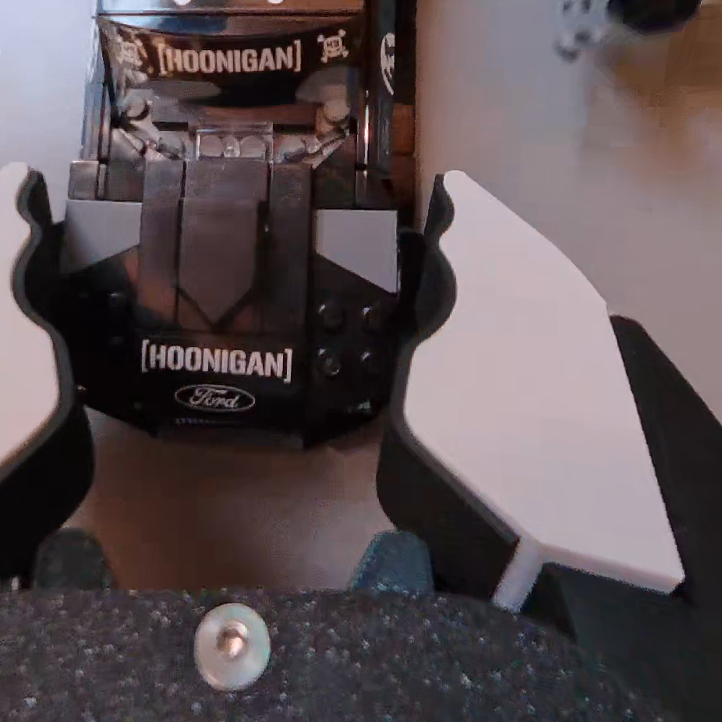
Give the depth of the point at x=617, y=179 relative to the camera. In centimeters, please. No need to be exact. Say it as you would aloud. Fifteen centimetres
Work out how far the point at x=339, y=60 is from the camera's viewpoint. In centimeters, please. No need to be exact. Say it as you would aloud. Eleven centimetres
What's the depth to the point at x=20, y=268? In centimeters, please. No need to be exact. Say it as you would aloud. Nine centimetres
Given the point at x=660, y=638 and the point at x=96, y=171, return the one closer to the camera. The point at x=660, y=638
